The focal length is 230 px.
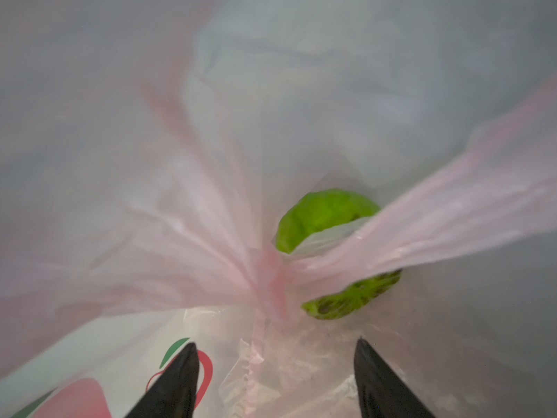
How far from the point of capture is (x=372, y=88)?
218 mm

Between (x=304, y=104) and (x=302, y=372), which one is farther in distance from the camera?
(x=304, y=104)

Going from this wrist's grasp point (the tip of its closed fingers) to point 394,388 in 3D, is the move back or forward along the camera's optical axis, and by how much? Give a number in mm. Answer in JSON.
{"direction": "back", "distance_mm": 25}

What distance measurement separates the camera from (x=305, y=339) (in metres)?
0.176

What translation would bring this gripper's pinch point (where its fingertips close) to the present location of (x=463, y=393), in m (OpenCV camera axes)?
(0.105, 0.041, 0.036)

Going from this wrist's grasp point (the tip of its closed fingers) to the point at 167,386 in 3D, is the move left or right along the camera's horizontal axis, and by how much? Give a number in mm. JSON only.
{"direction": "left", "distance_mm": 30}

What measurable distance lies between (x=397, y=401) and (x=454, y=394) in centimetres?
10.4

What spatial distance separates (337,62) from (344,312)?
22.4 centimetres

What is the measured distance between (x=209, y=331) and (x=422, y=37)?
31.1 centimetres

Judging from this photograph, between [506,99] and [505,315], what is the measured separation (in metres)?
0.132

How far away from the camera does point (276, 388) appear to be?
174mm

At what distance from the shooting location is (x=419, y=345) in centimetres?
14.4

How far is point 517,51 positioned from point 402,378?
221mm

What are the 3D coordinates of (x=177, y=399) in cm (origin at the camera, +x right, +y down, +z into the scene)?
(-3.2, 5.5, 7.0)

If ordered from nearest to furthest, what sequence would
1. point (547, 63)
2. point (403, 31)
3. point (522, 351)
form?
point (522, 351), point (547, 63), point (403, 31)

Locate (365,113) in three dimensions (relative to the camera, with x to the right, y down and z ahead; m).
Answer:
(0.076, -0.079, 0.213)

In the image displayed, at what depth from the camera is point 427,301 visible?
149 mm

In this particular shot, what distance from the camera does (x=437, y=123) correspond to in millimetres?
181

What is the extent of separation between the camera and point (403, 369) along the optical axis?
0.143m

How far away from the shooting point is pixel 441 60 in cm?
19.6

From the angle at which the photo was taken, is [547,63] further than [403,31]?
No

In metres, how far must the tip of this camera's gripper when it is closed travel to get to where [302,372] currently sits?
0.099

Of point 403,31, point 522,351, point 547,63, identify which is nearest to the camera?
point 522,351

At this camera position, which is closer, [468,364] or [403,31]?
[468,364]

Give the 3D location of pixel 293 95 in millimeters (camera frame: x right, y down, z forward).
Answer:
(16, -116, 262)

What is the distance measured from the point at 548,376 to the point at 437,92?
0.177 m

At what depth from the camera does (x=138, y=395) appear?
0.229 m
